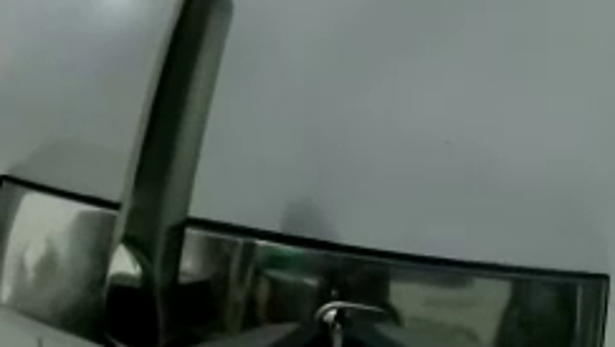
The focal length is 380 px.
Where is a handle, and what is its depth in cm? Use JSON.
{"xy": [175, 150], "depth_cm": 12.0}
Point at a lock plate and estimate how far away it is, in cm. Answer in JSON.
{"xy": [292, 274], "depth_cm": 16.3}
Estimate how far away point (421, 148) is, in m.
0.186
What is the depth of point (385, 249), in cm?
17.2
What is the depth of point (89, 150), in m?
0.182
